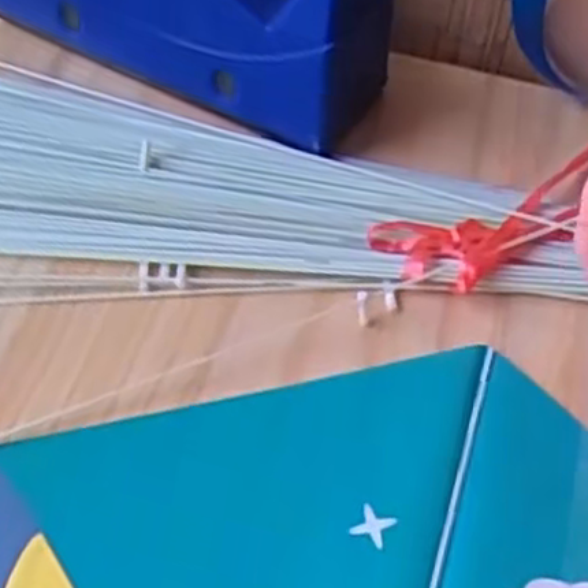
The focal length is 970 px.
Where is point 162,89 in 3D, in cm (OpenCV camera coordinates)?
(-6.7, -10.4, 49.5)

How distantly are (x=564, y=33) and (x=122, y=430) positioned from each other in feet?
1.004

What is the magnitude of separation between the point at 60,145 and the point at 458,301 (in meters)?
0.200

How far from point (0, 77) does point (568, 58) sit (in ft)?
0.964

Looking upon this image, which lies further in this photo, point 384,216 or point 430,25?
point 430,25

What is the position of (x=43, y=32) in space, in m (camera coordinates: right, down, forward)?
(-0.132, -0.138, 0.510)

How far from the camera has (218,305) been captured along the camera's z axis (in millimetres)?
416

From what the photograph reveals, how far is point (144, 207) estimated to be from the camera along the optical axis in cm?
43.8

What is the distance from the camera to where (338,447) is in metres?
0.368

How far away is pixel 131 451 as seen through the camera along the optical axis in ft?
1.199

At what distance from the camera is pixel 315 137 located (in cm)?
45.6

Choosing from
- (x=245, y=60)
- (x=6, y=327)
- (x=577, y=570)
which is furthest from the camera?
(x=245, y=60)

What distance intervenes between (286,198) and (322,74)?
0.190 ft

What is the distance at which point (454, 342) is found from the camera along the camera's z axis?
41.6 cm

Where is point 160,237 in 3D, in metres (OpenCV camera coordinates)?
(-0.059, -0.025, 0.428)

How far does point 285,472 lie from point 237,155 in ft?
0.554

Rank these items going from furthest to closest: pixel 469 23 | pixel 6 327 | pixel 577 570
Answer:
1. pixel 469 23
2. pixel 6 327
3. pixel 577 570

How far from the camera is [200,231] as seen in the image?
1.414ft

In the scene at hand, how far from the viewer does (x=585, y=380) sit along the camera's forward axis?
1.347ft

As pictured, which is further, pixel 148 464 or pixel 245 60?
pixel 245 60

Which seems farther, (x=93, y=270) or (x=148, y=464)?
(x=93, y=270)

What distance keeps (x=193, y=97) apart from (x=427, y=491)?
235mm

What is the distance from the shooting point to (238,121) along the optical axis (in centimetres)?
47.9
